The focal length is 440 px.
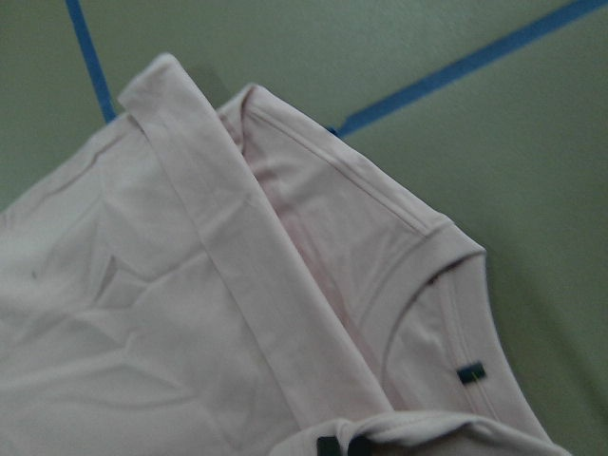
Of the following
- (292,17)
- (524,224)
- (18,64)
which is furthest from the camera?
(18,64)

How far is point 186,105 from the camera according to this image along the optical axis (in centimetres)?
26.9

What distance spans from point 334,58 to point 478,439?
0.212m

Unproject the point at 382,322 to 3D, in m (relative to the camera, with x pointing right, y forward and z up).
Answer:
(0.040, 0.230, -0.050)

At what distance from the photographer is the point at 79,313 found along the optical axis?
27.4 cm

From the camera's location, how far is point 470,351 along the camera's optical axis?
0.711 ft

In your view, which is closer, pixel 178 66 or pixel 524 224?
pixel 524 224

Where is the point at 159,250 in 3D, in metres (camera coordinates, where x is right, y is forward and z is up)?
(-0.088, 0.265, -0.014)

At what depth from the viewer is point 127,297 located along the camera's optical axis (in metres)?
0.268

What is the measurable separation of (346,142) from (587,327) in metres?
0.152

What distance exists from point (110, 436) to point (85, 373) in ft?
0.132

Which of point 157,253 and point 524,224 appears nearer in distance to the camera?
point 524,224

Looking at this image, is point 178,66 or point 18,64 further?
point 18,64

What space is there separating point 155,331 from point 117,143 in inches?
4.89

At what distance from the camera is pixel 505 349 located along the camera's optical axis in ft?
0.704

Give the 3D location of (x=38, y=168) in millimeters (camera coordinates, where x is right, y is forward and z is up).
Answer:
(-185, 304, 40)

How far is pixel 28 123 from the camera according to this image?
12.31 inches

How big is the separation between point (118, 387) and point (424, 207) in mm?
205

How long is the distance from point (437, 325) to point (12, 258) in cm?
27.4

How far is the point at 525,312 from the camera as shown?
0.215 meters

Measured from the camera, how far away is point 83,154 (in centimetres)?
29.4

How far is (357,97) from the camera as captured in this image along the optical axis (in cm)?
25.3

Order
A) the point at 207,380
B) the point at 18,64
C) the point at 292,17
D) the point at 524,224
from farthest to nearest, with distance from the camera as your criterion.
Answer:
1. the point at 18,64
2. the point at 292,17
3. the point at 207,380
4. the point at 524,224
